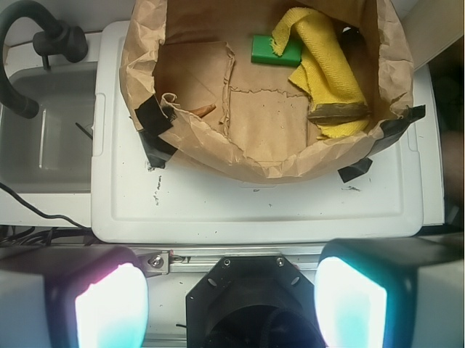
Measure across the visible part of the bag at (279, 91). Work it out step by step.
Real span ≈ 24.1 cm
Edge pixels: (121, 91), (411, 91)
Span in the image = 411 − 121 = 290 px
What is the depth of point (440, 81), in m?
0.299
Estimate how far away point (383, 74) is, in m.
0.200
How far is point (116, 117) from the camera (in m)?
0.302
